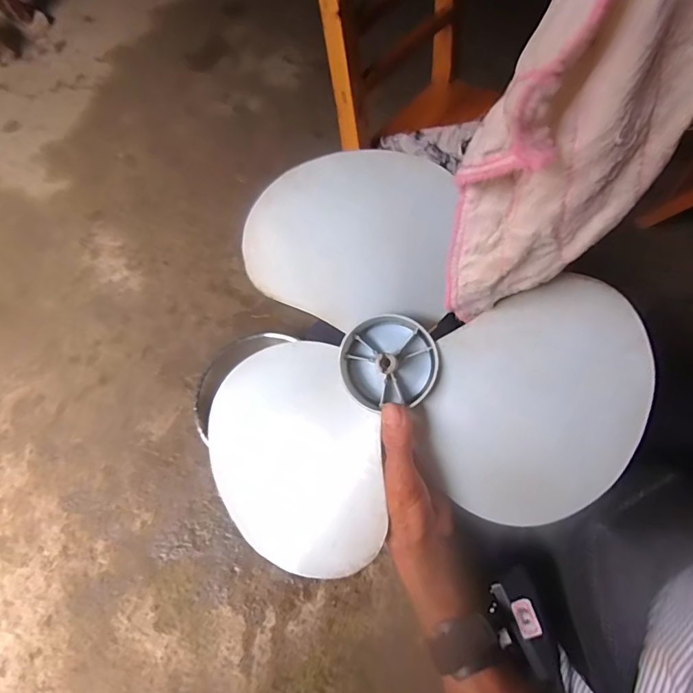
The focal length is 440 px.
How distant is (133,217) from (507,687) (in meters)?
1.397

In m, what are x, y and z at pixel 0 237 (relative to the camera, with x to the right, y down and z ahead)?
(-0.983, -0.311, 1.251)

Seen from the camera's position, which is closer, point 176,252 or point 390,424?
point 390,424

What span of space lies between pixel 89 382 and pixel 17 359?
207 mm

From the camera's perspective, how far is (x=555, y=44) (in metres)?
0.160

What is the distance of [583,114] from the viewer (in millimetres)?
179

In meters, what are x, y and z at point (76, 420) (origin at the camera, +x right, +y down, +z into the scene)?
(-0.640, 0.175, 1.043)

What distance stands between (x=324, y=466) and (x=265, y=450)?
5.9 centimetres

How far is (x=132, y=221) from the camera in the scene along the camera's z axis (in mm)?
1300

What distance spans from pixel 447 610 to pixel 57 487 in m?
0.972

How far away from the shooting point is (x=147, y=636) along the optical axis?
2.785 ft

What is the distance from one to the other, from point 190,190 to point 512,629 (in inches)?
53.95

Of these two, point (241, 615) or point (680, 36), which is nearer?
point (680, 36)

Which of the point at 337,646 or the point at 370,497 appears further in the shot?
the point at 337,646

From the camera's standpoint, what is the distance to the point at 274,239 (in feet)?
1.239

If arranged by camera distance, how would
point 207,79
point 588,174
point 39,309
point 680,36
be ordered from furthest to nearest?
point 207,79
point 39,309
point 588,174
point 680,36

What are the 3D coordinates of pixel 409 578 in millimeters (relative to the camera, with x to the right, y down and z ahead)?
(50, 183, 346)

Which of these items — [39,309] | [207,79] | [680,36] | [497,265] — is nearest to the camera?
[680,36]

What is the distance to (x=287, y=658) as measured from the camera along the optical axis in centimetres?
82.7

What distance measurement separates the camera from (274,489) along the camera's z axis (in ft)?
1.231

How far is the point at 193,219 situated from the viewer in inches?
51.14

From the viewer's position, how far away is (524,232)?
24.1 centimetres

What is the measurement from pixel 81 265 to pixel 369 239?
112.8 centimetres
